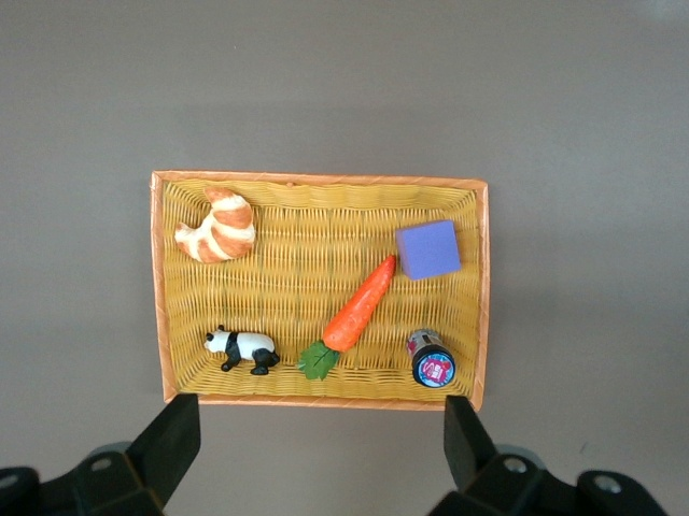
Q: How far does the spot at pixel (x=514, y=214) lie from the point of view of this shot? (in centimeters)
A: Somewhere near 55.1 cm.
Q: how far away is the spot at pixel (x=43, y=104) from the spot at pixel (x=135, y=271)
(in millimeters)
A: Best guess: 241 mm.
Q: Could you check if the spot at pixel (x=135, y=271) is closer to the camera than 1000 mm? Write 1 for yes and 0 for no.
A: 1
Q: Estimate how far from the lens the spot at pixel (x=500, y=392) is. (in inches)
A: Depth: 22.7 in.
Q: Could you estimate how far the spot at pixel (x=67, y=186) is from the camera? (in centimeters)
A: Close to 54.3 cm.
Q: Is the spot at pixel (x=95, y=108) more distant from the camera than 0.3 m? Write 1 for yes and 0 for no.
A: 1
